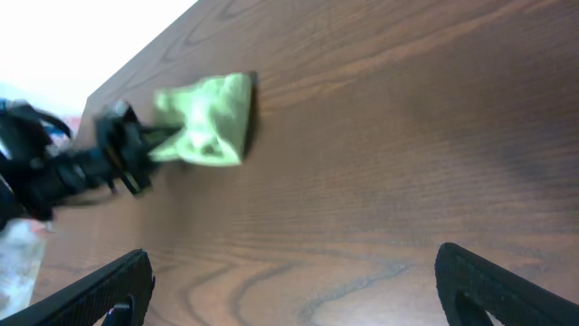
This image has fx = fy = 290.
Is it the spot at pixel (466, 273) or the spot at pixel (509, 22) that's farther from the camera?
the spot at pixel (509, 22)

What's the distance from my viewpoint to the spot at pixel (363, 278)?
9.5 in

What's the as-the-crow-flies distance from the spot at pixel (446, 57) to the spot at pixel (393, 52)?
1.9 in

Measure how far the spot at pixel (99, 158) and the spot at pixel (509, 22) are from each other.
16.7 in

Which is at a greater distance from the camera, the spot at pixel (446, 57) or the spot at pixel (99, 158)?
the spot at pixel (99, 158)

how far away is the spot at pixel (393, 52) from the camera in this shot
11.0 in

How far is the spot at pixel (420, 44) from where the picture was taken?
10.4 in

